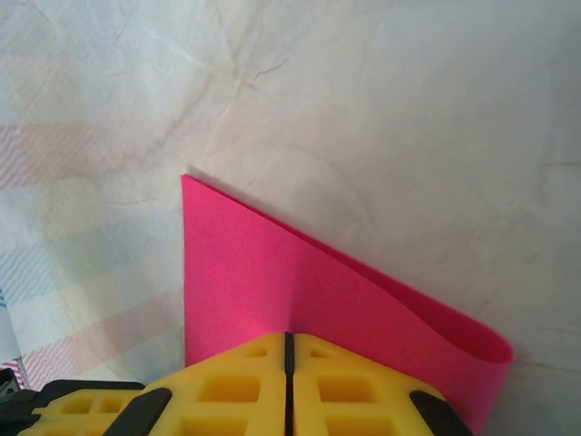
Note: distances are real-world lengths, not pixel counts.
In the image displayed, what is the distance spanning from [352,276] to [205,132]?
0.06 metres

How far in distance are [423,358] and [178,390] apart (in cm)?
4.6

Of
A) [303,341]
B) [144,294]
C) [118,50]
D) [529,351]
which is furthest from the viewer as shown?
[144,294]

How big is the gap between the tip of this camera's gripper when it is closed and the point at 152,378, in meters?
0.12

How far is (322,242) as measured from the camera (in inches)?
3.20

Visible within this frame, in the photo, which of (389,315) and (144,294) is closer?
(389,315)

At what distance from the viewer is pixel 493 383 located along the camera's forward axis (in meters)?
0.06

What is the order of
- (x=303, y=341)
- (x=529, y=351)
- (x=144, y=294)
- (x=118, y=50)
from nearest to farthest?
1. (x=529, y=351)
2. (x=303, y=341)
3. (x=118, y=50)
4. (x=144, y=294)

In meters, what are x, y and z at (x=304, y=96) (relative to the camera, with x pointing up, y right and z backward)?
(0.026, 0.004, -0.074)

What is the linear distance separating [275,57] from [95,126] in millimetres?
103

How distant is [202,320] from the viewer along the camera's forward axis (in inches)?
4.93

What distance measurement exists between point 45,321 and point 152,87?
0.30 m

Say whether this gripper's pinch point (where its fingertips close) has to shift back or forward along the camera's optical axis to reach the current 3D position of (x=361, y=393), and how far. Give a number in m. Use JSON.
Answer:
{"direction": "back", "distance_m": 0.021}

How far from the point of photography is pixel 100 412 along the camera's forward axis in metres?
0.14

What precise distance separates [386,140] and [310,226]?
2.7 cm

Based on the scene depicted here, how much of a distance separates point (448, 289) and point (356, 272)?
1.8cm

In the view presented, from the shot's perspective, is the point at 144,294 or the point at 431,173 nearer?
the point at 431,173

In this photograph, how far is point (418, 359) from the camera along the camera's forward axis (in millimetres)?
68

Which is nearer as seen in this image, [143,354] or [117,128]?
[117,128]

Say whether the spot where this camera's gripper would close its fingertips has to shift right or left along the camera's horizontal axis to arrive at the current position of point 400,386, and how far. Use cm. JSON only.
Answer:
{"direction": "right", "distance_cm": 1.9}

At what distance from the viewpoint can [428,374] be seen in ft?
0.22

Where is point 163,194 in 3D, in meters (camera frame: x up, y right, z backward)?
(0.008, -0.042, -0.123)

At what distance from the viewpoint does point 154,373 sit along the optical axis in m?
0.17

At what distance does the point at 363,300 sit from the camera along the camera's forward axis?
0.246 feet

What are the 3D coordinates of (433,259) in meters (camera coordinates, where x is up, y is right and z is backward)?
(-0.007, 0.027, -0.065)

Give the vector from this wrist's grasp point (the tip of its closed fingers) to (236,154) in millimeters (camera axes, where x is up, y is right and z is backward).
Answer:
(52, -14, 0)

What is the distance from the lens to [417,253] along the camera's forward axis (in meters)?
0.07
